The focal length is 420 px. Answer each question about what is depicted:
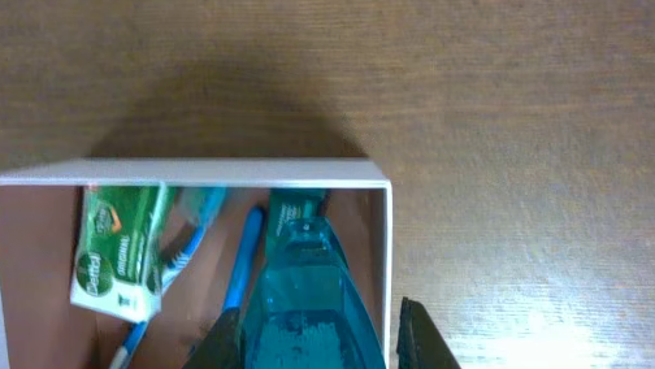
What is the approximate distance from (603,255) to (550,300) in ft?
0.140

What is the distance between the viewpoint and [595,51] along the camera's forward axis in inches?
10.04

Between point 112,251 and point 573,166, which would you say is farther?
point 573,166

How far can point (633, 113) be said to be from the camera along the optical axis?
0.854ft

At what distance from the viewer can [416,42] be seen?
25.5 cm

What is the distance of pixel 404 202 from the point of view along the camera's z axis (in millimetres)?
271

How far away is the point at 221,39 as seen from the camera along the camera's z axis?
25.6 centimetres

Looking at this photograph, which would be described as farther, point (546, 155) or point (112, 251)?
point (546, 155)

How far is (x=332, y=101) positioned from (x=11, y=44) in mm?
214

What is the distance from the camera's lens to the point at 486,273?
277 millimetres

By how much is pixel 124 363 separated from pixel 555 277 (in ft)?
0.960

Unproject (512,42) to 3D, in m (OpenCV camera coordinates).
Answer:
(0.109, -0.084, 0.255)

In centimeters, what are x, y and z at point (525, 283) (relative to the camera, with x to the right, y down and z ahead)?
(12.5, 6.3, 27.8)

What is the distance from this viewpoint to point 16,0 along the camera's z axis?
0.254m

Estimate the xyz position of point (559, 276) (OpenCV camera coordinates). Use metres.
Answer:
(0.146, 0.058, 0.277)

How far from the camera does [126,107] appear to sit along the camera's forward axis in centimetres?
26.3

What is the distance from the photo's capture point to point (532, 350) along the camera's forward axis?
286 mm

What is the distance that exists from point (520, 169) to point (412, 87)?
0.083 metres

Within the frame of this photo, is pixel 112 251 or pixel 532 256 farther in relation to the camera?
pixel 532 256

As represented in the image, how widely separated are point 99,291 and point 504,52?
281mm

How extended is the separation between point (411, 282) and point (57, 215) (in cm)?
22.5
